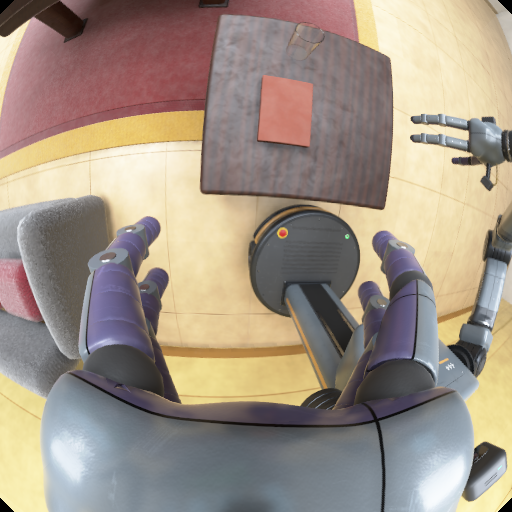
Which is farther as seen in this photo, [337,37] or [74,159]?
[74,159]

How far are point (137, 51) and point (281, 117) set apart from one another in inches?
44.22

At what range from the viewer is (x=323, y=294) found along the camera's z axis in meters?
0.932

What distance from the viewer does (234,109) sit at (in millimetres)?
428

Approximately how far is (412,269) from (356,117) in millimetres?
582

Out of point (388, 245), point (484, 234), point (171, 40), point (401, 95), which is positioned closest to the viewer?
point (388, 245)

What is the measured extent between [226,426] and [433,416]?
35 mm

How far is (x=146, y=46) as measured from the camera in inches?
25.73

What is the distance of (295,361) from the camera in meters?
1.383

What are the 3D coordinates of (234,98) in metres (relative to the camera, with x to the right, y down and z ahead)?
(-0.052, -0.384, 0.417)

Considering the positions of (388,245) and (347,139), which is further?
(347,139)

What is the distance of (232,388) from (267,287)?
71.3 cm

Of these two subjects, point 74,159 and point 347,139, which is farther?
point 74,159

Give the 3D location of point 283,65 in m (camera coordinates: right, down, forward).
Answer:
(0.071, -0.492, 0.389)

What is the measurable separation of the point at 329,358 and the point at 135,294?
0.649 m

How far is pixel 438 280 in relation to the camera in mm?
1573

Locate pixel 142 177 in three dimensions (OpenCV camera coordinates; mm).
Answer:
(-612, -423, 979)

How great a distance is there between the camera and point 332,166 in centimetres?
50.9

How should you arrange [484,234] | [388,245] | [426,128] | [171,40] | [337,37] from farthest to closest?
[484,234]
[426,128]
[171,40]
[337,37]
[388,245]

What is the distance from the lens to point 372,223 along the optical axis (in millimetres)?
1245

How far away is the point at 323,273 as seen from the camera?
102.7 cm

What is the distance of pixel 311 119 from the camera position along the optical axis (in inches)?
17.23

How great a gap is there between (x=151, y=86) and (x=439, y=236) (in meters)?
2.368
